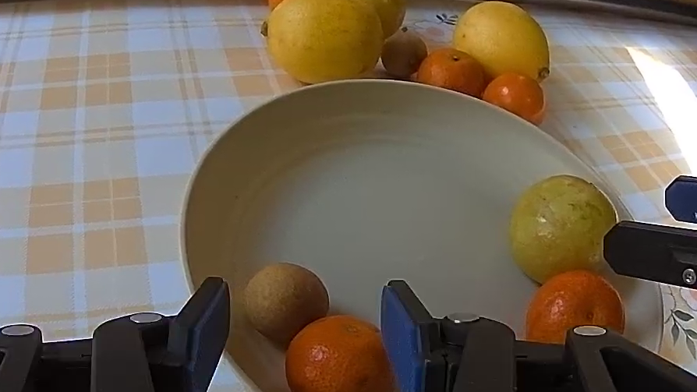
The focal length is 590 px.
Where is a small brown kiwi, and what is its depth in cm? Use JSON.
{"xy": [288, 301], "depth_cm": 18.4}
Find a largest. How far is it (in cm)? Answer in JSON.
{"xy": [325, 34], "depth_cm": 29.2}
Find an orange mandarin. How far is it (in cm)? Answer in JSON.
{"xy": [341, 365], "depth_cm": 15.7}
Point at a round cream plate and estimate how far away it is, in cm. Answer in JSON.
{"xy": [235, 165], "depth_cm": 23.8}
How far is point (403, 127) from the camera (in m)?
0.287
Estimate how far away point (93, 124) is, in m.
0.275
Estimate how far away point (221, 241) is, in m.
0.215
